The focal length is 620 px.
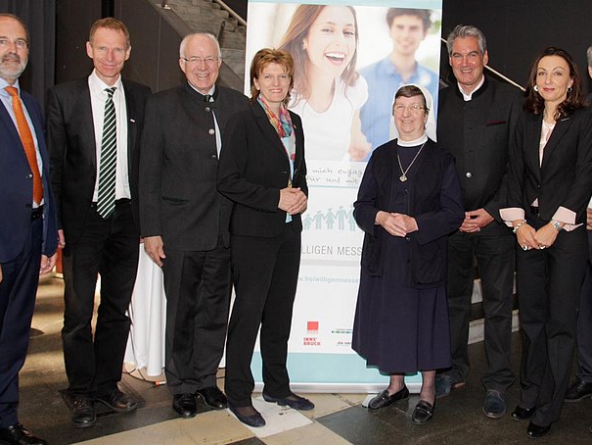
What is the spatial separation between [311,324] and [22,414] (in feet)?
5.03

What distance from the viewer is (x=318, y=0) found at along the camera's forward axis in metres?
3.29

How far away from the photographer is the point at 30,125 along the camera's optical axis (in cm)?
268

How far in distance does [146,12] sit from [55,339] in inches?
169

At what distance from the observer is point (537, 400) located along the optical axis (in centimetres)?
299

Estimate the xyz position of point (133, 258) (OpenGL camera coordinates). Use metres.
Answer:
(-0.80, -0.18, -3.06)

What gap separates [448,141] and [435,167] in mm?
381

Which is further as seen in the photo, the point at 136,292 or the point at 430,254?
the point at 136,292

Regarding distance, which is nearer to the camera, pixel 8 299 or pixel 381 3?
pixel 8 299

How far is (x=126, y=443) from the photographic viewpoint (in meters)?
2.81

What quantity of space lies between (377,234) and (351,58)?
3.22ft

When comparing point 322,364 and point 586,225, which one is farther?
point 322,364

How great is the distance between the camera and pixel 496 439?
117 inches

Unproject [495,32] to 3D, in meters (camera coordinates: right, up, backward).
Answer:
(3.00, 2.84, -9.32)

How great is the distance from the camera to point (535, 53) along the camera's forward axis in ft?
28.4

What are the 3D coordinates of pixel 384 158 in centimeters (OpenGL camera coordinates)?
(44, 32, -311)

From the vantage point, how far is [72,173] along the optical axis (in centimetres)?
285

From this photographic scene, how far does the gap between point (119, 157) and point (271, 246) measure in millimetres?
823

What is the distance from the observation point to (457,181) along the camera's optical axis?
3.01m

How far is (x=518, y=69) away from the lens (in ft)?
29.6

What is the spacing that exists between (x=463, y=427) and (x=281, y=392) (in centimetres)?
93
